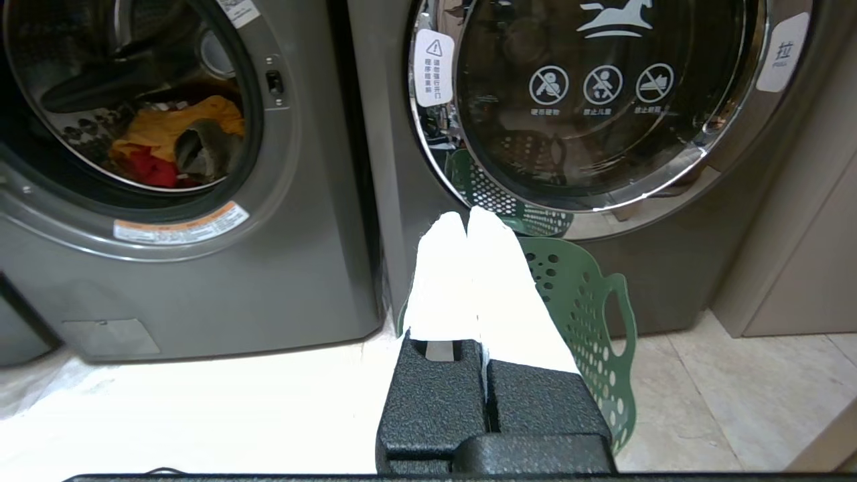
Operator: Which way, left or right, would the white label at (436,44) travel in the picture if someone kicked it straight away from the paper label at (165,235)?
Robot: Right
Operator: Which direction, left or right, is a sideways-moving arm going if it passes over the white label at (436,44) before the paper label at (165,235)?
Robot: Left
